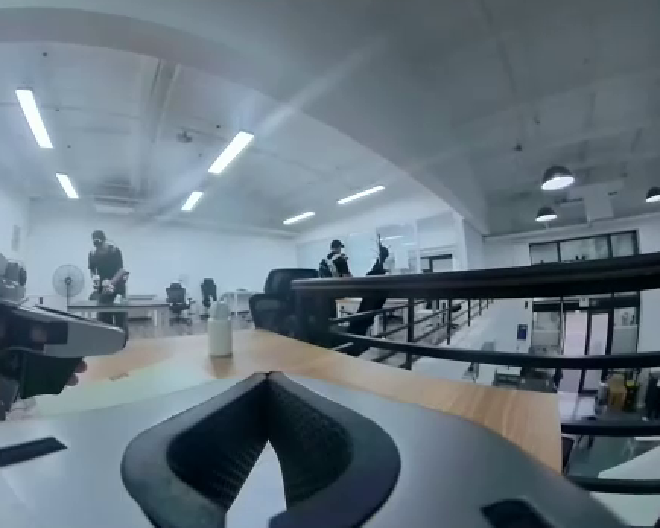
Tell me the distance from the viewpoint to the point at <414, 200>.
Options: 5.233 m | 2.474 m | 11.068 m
5.233 m
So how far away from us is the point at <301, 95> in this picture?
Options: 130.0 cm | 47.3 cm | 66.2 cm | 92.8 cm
130.0 cm
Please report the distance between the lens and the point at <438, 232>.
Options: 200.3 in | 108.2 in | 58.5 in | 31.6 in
200.3 in
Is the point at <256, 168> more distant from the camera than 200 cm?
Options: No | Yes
Yes
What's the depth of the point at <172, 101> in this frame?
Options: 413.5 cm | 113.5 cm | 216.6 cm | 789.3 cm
216.6 cm
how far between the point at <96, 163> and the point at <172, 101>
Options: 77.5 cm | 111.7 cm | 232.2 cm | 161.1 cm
232.2 cm
